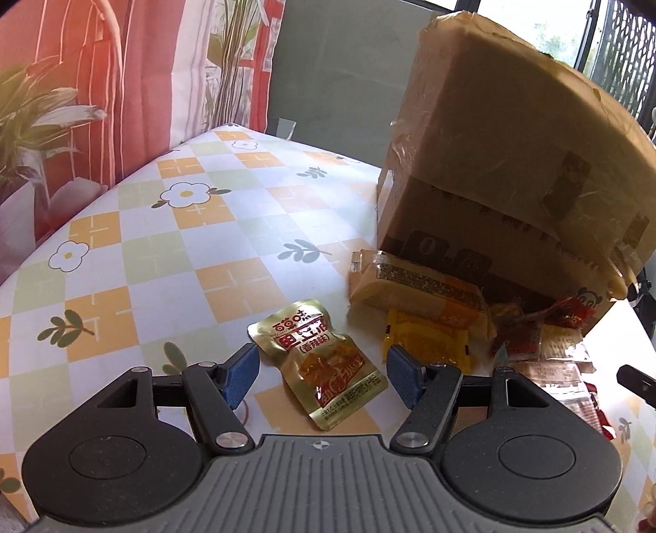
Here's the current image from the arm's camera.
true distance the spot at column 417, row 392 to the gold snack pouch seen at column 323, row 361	96mm
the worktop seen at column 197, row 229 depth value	261mm
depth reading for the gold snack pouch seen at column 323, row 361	187mm
